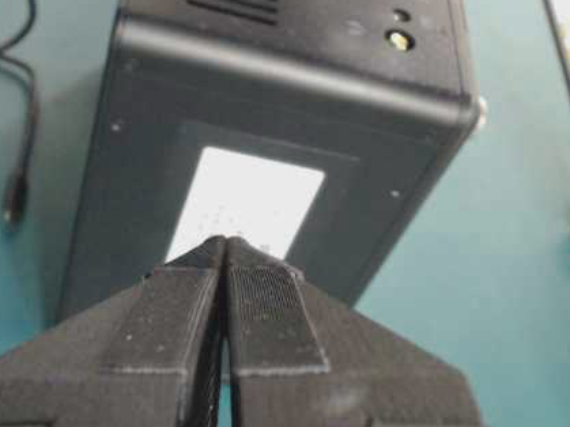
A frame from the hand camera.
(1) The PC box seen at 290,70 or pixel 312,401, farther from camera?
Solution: The PC box seen at 290,70
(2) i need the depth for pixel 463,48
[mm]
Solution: Approx. 291 millimetres
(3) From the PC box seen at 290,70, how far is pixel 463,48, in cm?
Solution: Approx. 6.4 centimetres
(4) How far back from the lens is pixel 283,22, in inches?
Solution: Approx. 10.7 inches
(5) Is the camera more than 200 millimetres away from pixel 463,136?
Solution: Yep
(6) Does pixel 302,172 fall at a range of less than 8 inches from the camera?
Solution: Nope
